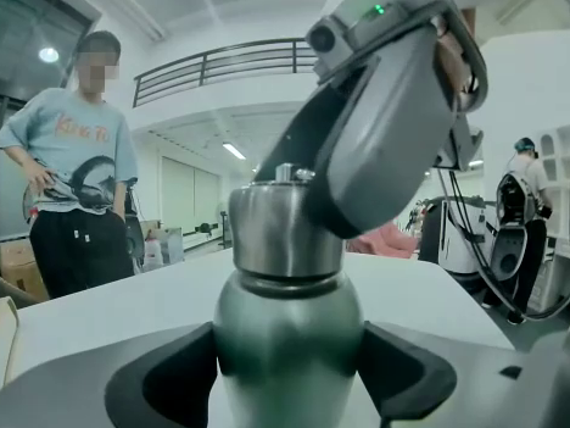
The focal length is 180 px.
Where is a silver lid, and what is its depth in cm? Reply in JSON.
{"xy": [277, 242], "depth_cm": 6.7}
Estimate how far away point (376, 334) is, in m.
0.079
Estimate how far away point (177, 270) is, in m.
0.353
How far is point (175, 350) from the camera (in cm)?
6.1
